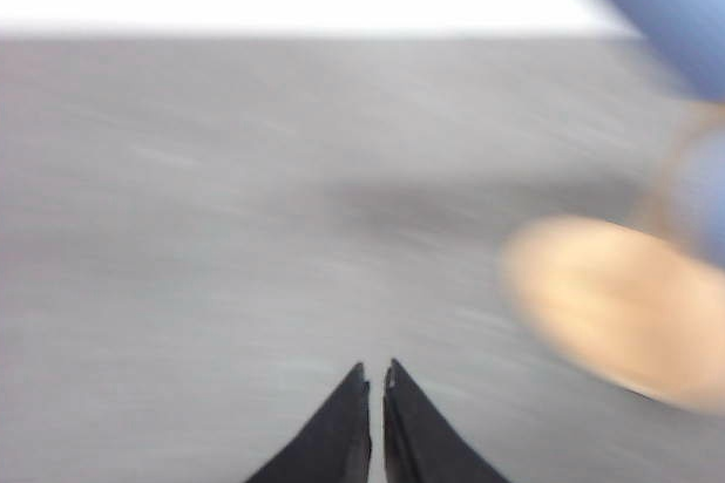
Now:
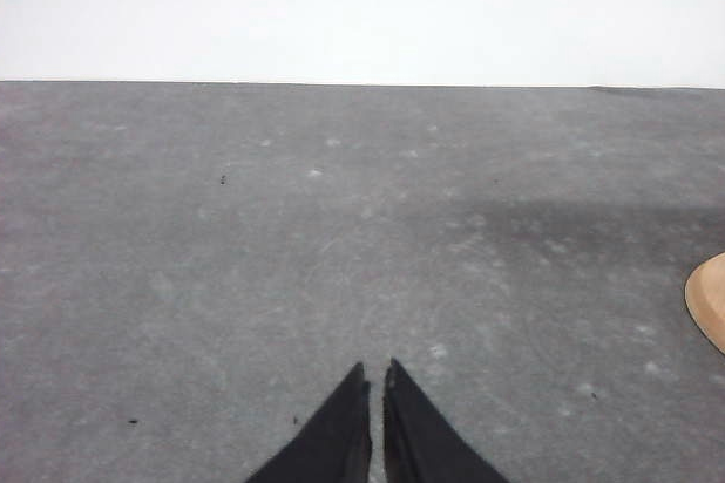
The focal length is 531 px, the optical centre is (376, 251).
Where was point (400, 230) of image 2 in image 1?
[282, 231]
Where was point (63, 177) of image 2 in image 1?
out of view
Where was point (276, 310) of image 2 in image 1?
[155, 338]
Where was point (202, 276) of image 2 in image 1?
[73, 304]
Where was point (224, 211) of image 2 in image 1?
[93, 220]
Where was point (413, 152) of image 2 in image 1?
[295, 133]
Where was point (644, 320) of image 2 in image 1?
[501, 314]
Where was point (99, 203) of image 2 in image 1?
out of view
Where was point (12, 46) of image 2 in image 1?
out of view
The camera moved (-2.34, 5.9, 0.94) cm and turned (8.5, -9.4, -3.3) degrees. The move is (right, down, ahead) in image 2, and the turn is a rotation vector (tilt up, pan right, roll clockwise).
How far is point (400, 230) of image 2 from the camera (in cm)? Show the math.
Match in image 1: (282, 231)
Lens distortion: small
With the camera's turn undone = (282, 231) rotated by (-8.5, 9.4, 3.3) degrees = (369, 307)
Disparity in y = 307 - 230 = 77 px
Pixels from centre = 307 - 251 = 56 px
Depth = (focal length * move down - pixels from centre * move ahead) / disparity = (531 * 5.9 - 56 * 0.94) / 77 = (3132.9 - 52.64) / 77 = 3080.26 / 77 = 40.0 cm
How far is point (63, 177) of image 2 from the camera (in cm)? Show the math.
Match in image 1: out of view, so can't triangulate
Depth by eye ~ 45.0 cm
